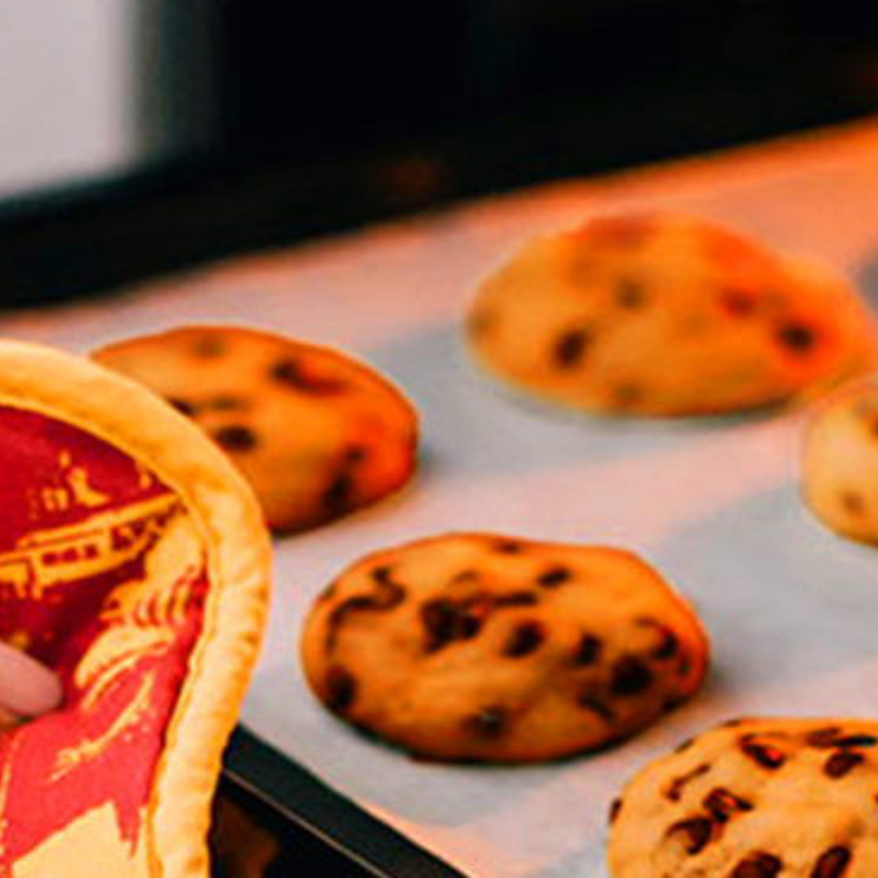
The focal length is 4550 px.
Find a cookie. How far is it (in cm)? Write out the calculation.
Position in the image: (661, 319)
Endpoints: (467, 314), (867, 328)
Size in the image = sqrt((867 - 467)^2 + (328 - 314)^2) = 400 px
True size: about 7.1 cm
Distance = focal length * true size / size in the image = 4550 * 7.1 / 400 = 80.8 cm
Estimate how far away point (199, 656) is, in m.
0.592
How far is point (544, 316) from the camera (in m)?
0.805
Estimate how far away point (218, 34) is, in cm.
106.4
